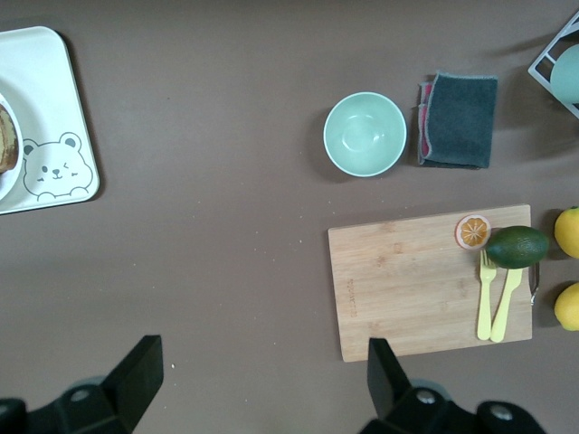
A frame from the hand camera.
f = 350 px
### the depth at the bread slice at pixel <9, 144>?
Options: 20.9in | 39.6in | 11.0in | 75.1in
20.9in

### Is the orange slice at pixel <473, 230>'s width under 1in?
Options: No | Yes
No

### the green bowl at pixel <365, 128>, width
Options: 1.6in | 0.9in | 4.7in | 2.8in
4.7in

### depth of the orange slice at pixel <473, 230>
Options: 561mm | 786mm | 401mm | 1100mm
561mm

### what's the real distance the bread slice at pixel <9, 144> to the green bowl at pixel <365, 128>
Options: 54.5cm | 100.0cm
54.5cm

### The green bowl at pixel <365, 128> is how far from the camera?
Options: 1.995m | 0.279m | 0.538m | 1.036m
0.538m

